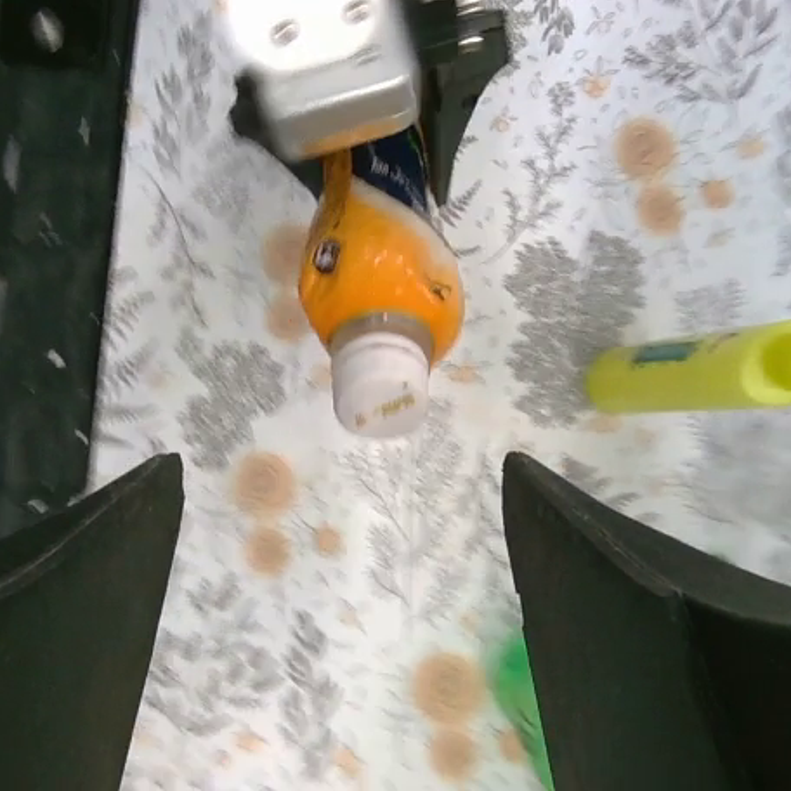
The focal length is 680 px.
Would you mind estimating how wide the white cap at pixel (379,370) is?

~2.9 centimeters

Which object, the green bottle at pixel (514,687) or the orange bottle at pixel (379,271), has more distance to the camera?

the green bottle

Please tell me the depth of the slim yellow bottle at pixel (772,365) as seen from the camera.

~26.3 centimeters

